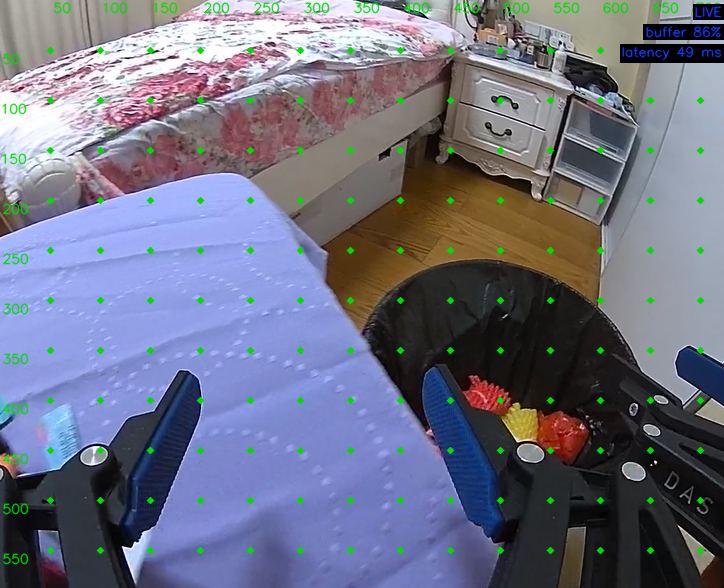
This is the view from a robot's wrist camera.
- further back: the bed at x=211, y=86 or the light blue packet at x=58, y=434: The bed.
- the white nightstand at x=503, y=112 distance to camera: 146 centimetres.
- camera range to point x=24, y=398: 15 centimetres.
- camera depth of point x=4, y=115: 51 centimetres.
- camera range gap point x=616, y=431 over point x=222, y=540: 15 centimetres.
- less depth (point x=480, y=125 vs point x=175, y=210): Point x=175, y=210.
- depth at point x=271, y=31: 117 centimetres.
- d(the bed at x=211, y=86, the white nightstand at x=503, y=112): 130 centimetres.
